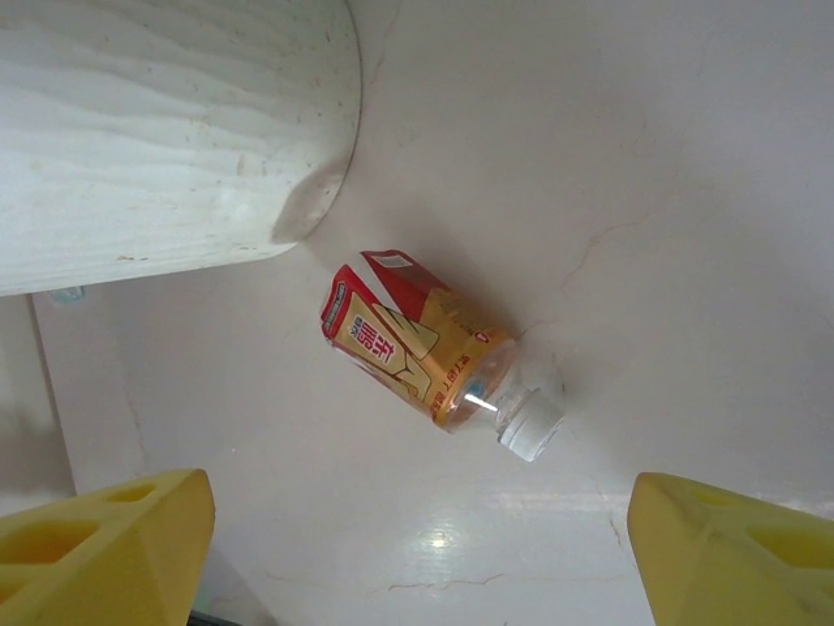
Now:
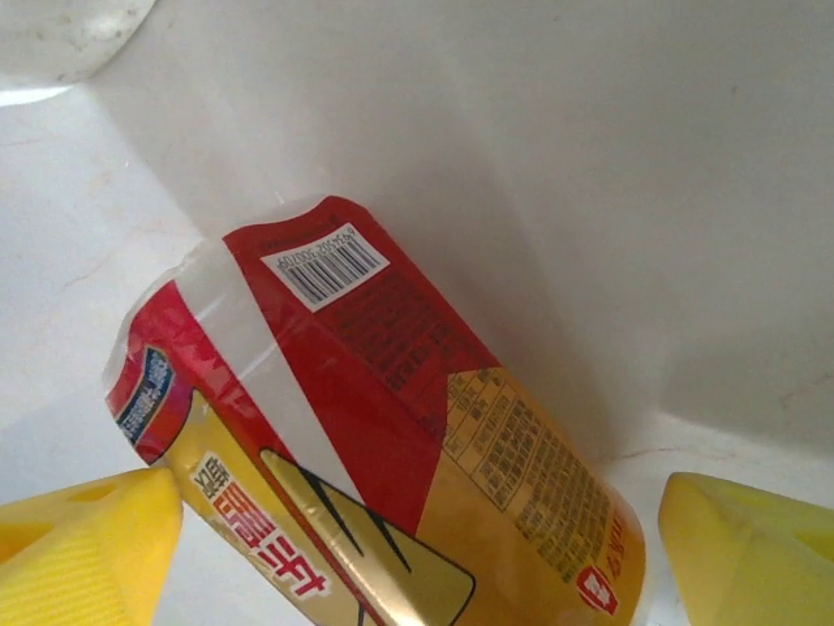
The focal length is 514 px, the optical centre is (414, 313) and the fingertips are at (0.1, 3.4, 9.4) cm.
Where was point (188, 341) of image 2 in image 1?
[350, 277]
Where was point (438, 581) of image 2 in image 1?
[427, 336]
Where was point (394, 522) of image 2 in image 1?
[412, 319]
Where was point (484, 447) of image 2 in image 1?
[441, 301]
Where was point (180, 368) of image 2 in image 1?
[348, 286]
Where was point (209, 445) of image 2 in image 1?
[356, 312]
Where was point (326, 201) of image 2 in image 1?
[390, 250]
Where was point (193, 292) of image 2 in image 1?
[352, 264]
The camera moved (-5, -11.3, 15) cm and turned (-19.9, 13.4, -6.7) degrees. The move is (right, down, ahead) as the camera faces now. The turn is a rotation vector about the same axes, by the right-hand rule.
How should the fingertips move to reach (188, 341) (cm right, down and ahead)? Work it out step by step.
Same point in image 1: (350, 277)
Lens distortion: small
With the camera's turn undone = (350, 277) rotated by (19.9, -13.4, 6.7) degrees = (225, 59)
Disparity in y = 59 - 341 = -282 px
Pixels from centre = 59 - 313 = -254 px
Depth = (focal length * move down - pixels from centre * move ahead) / disparity = (514 * (-11.3) - (-254) * 15) / (-282) = (-5808.2 - (-3810)) / (-282) = -1998.2 / (-282) = 7.1 cm
Right of the camera = (x - centre x) * depth / focal length = (188 - 414) * 7.1 / 514 = -3.1 cm
Down from the camera = (y - centre y) * depth / focal length = (341 - 313) * 7.1 / 514 = 0.4 cm
Offset = (right, down, depth) - fingertips = (-3.1, 0.4, 7.1) - (0.1, 3.4, 9.4) = (-3.2, -3.0, -2.3) cm
Would closing now pinch that exact spot? no
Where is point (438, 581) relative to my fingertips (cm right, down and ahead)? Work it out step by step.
Same point in image 1: (427, 336)
Lens distortion: small
With the camera's turn undone = (427, 336) rotated by (19.9, -13.4, 6.7) degrees = (310, 145)
Disparity in y = 145 - 581 = -436 px
Pixels from centre = 145 - 313 = -168 px
Depth = (focal length * move down - pixels from centre * move ahead) / disparity = (514 * (-11.3) - (-168) * 15) / (-436) = (-5808.2 - (-2520)) / (-436) = -3288.2 / (-436) = 7.5 cm
Right of the camera = (x - centre x) * depth / focal length = (438 - 414) * 7.5 / 514 = 0.4 cm
Down from the camera = (y - centre y) * depth / focal length = (581 - 313) * 7.5 / 514 = 3.9 cm
Offset = (right, down, depth) - fingertips = (0.4, 3.9, 7.5) - (0.1, 3.4, 9.4) = (0.3, 0.5, -1.9) cm
Would closing now pinch that exact spot? yes
